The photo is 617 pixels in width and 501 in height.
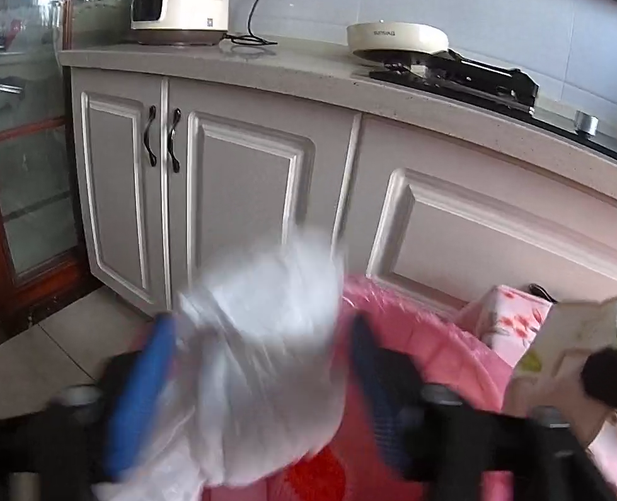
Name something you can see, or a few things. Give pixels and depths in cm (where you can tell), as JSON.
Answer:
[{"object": "white plastic bag", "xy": [268, 397], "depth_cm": 12.1}, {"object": "pink-lined bin", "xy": [438, 365], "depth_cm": 27.2}, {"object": "wood-framed glass door", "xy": [36, 63]}]

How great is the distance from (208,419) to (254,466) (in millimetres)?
24

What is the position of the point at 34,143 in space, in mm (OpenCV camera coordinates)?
(-808, -311, 917)

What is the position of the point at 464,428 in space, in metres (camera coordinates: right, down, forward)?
(0.033, 0.037, 0.071)

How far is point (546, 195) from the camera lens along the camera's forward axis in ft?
1.421

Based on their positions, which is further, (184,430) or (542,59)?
(542,59)

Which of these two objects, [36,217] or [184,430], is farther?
[36,217]

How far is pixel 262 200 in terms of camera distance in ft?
2.159

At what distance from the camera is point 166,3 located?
778mm

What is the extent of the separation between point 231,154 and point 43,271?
884 millimetres

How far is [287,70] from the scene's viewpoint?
0.512 m

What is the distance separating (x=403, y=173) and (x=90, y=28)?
1057 millimetres

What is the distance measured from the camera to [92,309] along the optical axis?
3.674 feet

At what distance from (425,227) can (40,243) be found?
3.805 ft

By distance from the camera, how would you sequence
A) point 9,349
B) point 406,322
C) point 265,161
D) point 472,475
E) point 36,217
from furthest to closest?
point 36,217 → point 9,349 → point 265,161 → point 406,322 → point 472,475

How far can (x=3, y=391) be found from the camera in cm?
76.5

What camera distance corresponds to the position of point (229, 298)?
12.7 centimetres

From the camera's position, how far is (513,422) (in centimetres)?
7.8
